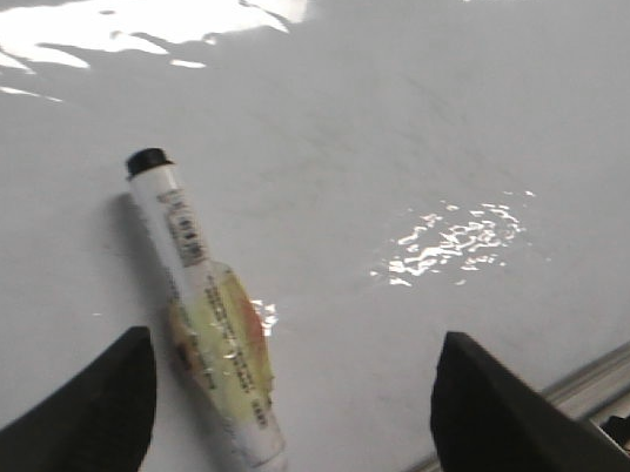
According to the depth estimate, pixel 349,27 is 252 mm from the camera.
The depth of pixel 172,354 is 203 mm.
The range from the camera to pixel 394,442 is 237 mm.
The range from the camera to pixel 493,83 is 285 mm.
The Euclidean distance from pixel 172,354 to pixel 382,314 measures 87 mm.
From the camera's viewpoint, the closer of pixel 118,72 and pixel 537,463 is pixel 537,463.
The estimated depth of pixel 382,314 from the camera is 242 mm.
